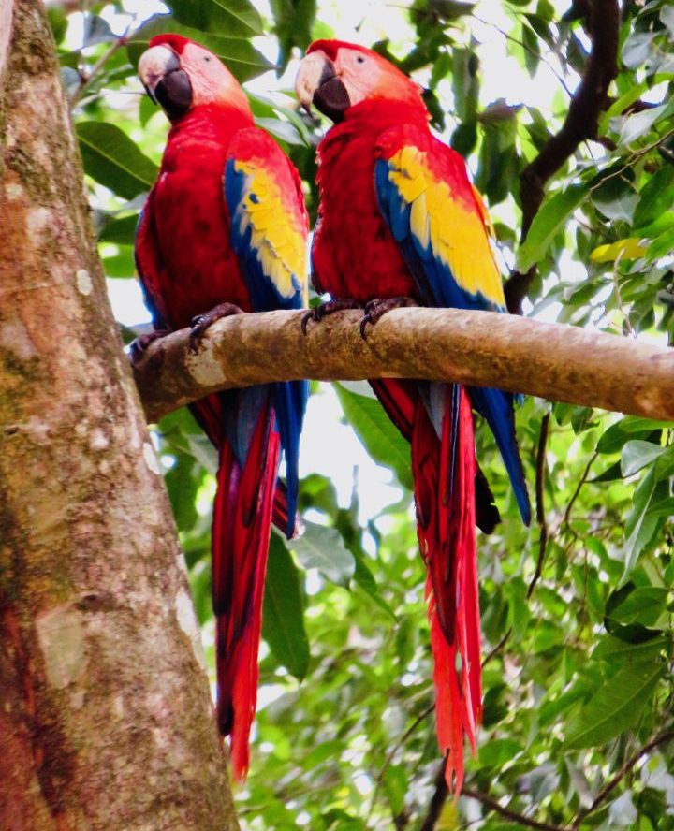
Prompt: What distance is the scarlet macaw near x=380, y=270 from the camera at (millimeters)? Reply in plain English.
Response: In camera coordinates, the scarlet macaw near x=380, y=270 has a depth of 1772 millimeters.

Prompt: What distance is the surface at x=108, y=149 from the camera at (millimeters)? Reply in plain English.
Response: In camera coordinates, the surface at x=108, y=149 has a depth of 1931 millimeters.

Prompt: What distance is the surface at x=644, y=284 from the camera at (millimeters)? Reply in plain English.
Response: In camera coordinates, the surface at x=644, y=284 has a depth of 1561 millimeters.

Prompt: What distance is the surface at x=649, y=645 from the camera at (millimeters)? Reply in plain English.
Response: In camera coordinates, the surface at x=649, y=645 has a depth of 1578 millimeters.

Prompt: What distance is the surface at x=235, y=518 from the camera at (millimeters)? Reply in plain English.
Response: In camera coordinates, the surface at x=235, y=518 has a depth of 1766 millimeters.

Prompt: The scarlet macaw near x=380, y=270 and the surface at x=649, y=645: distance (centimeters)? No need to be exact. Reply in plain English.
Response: Measured in 3D, the distance from the scarlet macaw near x=380, y=270 to the surface at x=649, y=645 is 50 centimeters.

